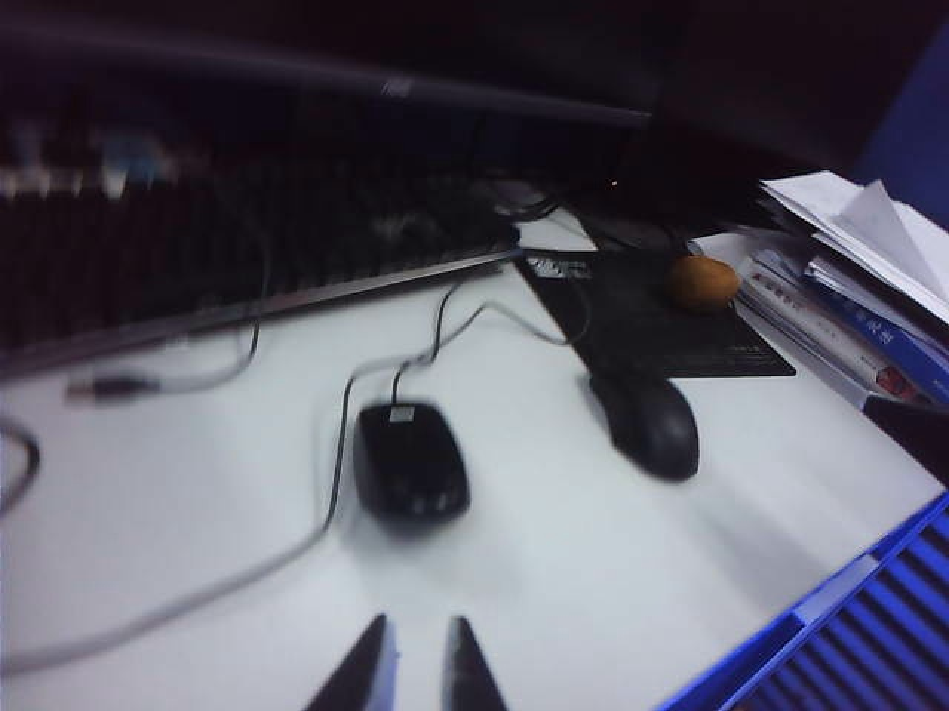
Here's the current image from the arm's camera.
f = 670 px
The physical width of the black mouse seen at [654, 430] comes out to 5.9 cm.
